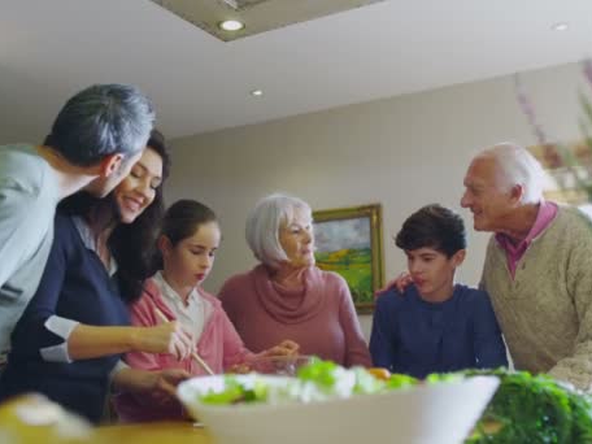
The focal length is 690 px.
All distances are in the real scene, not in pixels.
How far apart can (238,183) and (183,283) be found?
129 inches

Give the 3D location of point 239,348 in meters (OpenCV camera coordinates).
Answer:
(-0.15, 0.34, 1.85)

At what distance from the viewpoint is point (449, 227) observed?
6.34 ft

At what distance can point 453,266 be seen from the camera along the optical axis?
1928 mm

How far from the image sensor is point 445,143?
4.26 m

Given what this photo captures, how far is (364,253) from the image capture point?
445 cm

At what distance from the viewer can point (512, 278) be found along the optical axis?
5.96 ft

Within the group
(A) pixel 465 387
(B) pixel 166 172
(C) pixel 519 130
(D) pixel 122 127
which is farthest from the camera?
(C) pixel 519 130

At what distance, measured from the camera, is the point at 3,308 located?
3.69 ft

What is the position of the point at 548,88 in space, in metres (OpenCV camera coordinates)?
(1.45, -0.77, 3.98)

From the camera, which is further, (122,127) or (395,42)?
(395,42)

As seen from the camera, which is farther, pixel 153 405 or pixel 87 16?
pixel 87 16

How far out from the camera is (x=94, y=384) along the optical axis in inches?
54.2

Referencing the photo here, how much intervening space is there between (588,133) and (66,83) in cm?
395

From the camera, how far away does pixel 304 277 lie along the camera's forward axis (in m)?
2.14

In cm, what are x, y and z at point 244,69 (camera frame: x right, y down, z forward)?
(-30, -88, 397)

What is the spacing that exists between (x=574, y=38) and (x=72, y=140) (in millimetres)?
3148

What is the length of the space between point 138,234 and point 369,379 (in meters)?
1.19

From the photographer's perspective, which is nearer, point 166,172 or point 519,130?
point 166,172

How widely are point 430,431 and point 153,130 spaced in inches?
45.5

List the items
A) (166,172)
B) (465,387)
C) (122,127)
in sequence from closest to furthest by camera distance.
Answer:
(465,387), (122,127), (166,172)

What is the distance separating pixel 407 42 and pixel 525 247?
6.65ft

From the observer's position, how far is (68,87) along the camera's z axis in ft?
13.6
